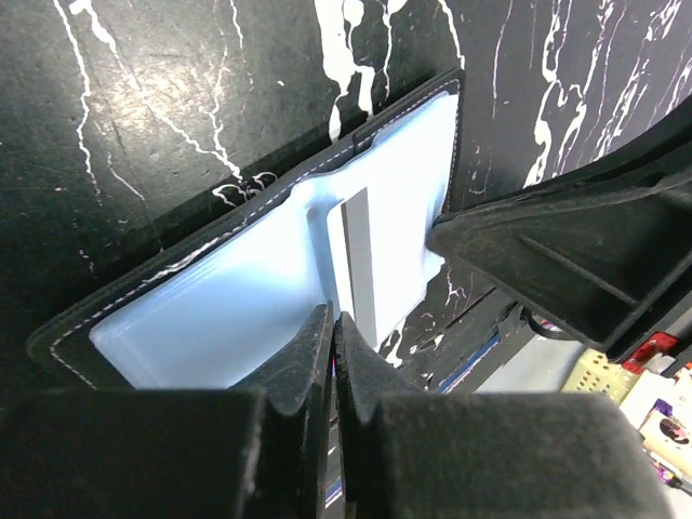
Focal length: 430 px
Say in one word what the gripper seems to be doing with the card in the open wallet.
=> Inserting
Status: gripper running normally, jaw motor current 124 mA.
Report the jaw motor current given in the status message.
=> 124 mA
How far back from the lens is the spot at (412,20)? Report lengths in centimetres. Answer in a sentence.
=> The spot at (412,20) appears at a camera distance of 13.7 centimeters.
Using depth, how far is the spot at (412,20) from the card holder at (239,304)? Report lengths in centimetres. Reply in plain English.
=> Straight-line distance, the spot at (412,20) to the card holder at (239,304): 10.7 centimeters.
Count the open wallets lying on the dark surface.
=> Just one
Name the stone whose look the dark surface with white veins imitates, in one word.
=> Marble
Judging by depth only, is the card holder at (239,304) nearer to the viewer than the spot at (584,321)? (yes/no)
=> yes
